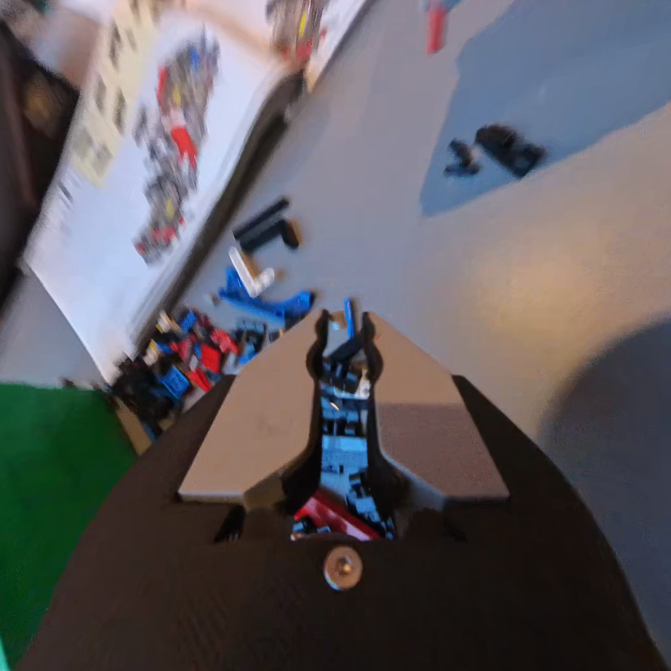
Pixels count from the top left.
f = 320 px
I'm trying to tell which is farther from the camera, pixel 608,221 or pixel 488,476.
pixel 608,221
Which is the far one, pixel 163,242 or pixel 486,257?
pixel 163,242
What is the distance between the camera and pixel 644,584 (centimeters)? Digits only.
13.3
